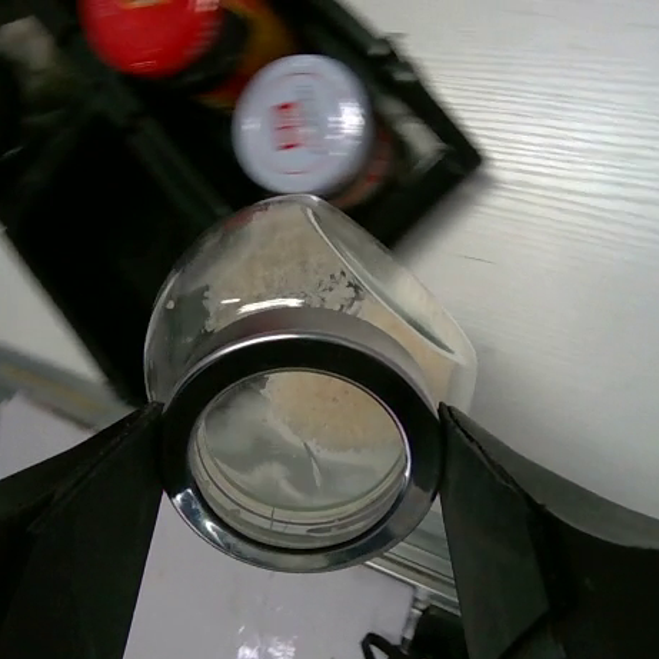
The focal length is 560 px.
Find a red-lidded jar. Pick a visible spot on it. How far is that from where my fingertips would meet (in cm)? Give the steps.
Where the fingertips would meet: pixel (304, 414), depth ~ 14.9 cm
Red-lidded jar: pixel (205, 46), depth ~ 22.9 cm
Ahead = object depth - fingertip depth = 22.9 - 14.9 = 8.0 cm
Right of the fingertips ~ -4.4 cm
Down from the fingertips ~ -14.2 cm
Straight-line distance = sqrt(ahead**2 + right**2 + down**2) = sqrt(8.0**2 + (-4.4)**2 + (-14.2)**2) = 16.9 cm
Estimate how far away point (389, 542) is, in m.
0.14
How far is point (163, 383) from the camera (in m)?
0.17
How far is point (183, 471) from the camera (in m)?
0.13
